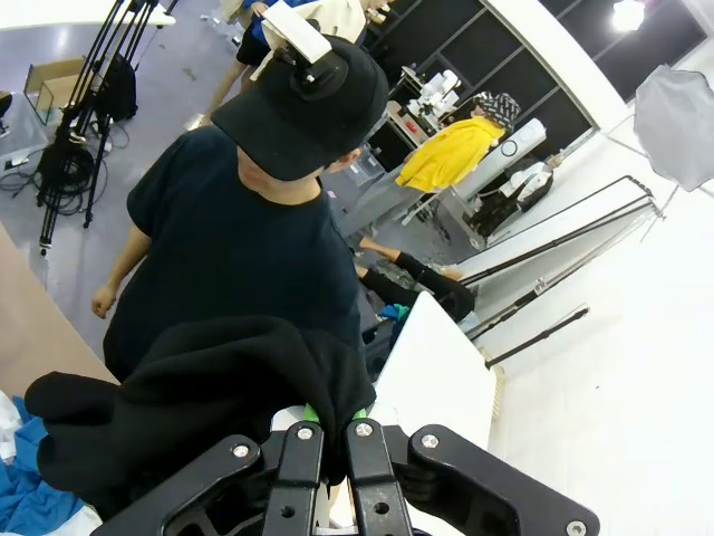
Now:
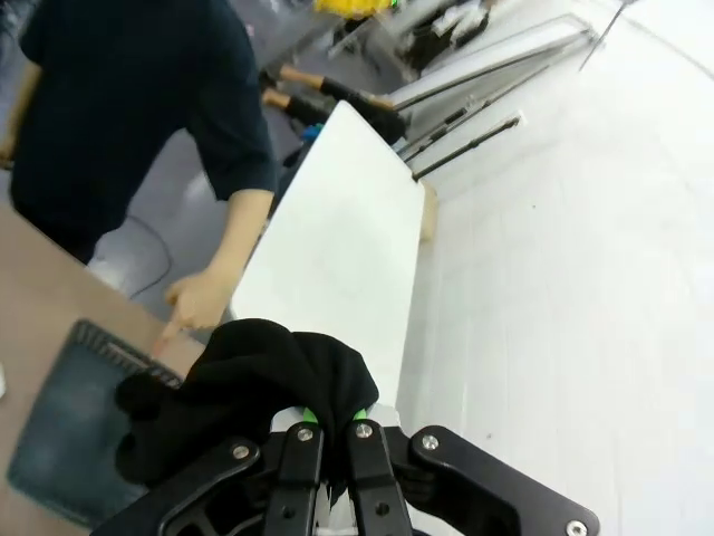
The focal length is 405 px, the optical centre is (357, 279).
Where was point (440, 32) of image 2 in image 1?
[506, 197]
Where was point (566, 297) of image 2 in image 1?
[624, 478]
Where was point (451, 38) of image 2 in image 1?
[517, 204]
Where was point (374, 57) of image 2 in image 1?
[443, 224]
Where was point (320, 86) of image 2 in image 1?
[396, 259]
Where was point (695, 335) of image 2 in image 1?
out of view
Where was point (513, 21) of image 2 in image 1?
[576, 185]
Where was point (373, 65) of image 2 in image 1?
[443, 232]
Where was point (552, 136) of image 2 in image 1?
[616, 313]
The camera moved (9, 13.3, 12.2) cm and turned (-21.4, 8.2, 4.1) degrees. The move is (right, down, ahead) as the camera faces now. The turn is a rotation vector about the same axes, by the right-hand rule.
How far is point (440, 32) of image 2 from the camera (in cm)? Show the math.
Match in image 1: (506, 197)
Lens distortion: too large to triangulate
Depth ≈ 453.2 cm
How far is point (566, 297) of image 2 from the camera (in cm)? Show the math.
Match in image 1: (624, 478)
Lens distortion: too large to triangulate
Depth ≈ 148.4 cm
